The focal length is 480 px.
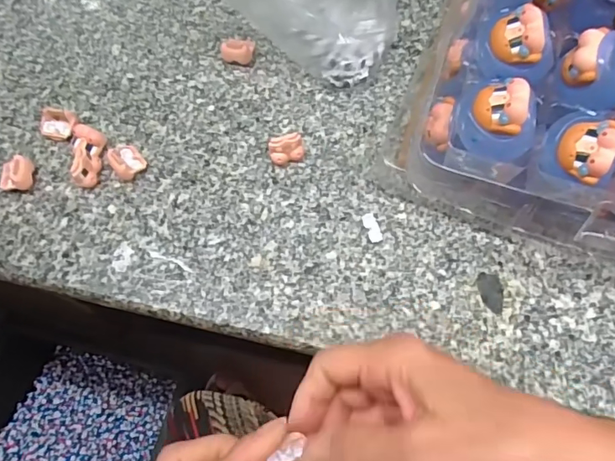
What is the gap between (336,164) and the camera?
33.8 cm

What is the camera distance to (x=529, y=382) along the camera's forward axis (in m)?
0.27

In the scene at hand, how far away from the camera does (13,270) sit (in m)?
0.32

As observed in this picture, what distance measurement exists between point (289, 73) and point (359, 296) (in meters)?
0.18

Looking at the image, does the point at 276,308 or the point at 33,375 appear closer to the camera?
the point at 276,308

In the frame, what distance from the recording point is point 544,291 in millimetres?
294

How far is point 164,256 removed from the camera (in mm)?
316

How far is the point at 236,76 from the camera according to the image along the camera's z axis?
374mm

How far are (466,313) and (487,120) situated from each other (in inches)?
4.71

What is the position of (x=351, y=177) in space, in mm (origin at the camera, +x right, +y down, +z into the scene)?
(31, -37, 334)

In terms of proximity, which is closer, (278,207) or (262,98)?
(278,207)

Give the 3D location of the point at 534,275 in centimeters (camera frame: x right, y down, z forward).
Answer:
(14.4, 2.8, 29.8)

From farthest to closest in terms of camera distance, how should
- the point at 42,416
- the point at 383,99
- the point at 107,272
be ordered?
1. the point at 42,416
2. the point at 383,99
3. the point at 107,272

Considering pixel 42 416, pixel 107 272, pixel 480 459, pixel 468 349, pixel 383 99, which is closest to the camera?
pixel 480 459

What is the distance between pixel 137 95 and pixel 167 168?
7.2 cm

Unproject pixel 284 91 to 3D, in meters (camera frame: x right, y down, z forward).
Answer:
(-0.018, -0.105, 0.366)

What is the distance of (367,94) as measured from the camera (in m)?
0.36

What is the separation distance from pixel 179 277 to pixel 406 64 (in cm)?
23.2

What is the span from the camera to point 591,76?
24.4 cm

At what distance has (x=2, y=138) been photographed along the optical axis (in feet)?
1.19

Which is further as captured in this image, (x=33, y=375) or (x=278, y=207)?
(x=33, y=375)

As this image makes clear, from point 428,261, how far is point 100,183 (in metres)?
0.23

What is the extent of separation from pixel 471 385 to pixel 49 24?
41.9 centimetres
